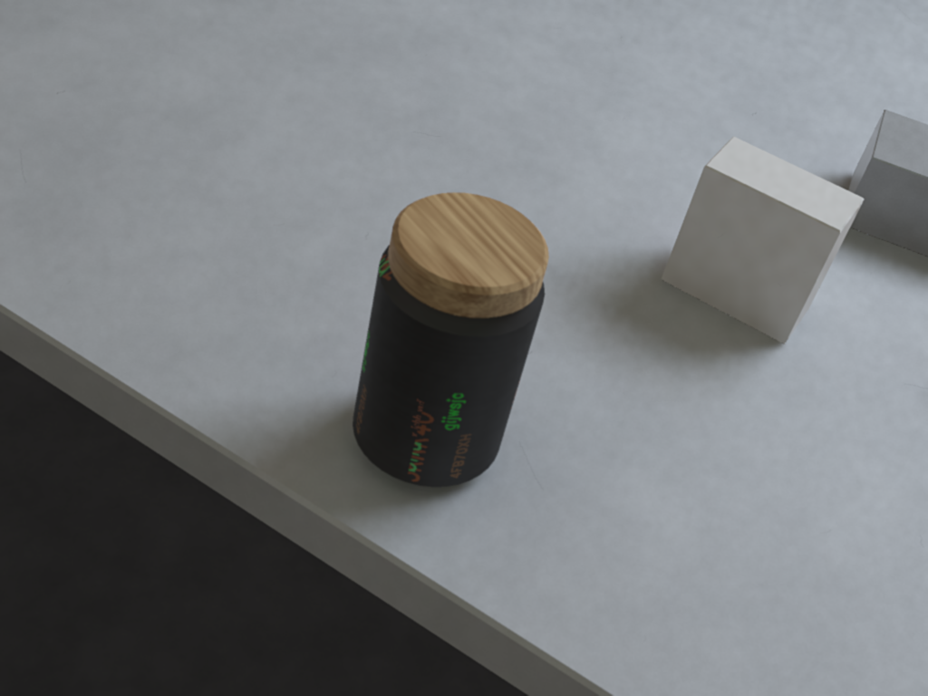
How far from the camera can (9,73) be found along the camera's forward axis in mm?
662

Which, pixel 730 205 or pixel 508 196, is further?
pixel 508 196

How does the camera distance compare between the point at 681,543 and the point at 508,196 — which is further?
the point at 508,196

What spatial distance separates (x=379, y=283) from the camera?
45.3cm

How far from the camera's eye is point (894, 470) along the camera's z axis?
22.05 inches

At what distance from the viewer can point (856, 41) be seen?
0.885m

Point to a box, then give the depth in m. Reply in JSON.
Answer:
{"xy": [759, 237], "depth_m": 0.588}

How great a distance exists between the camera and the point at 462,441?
0.478 m

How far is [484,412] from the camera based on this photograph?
18.54 inches

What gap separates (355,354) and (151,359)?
0.298 feet

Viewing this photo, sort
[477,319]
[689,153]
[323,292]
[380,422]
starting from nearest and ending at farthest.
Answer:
[477,319] → [380,422] → [323,292] → [689,153]

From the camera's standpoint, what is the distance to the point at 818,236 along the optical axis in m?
0.570

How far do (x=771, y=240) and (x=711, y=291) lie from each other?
4.7cm

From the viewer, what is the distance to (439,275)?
1.401ft

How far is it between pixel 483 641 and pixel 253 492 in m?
0.114

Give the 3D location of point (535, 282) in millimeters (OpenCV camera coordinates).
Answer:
(26, -24, 438)

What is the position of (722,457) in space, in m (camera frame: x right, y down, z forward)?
(0.118, 0.050, 0.546)

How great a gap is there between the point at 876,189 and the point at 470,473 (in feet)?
1.076
